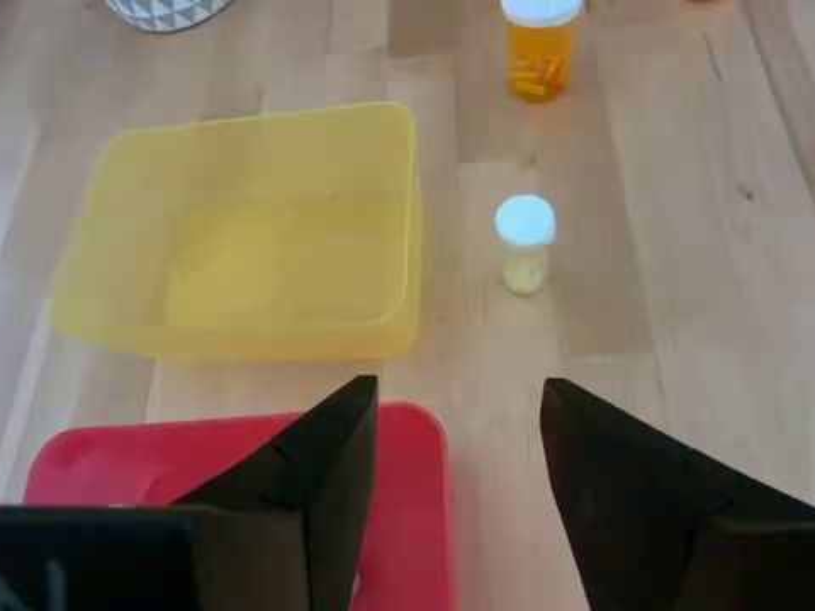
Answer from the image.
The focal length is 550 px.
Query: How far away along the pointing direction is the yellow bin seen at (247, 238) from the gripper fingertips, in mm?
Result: approximately 247 mm
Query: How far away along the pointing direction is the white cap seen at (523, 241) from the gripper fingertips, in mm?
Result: approximately 148 mm
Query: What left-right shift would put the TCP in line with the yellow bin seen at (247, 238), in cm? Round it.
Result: left by 12 cm
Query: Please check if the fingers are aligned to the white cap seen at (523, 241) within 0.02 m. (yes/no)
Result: no
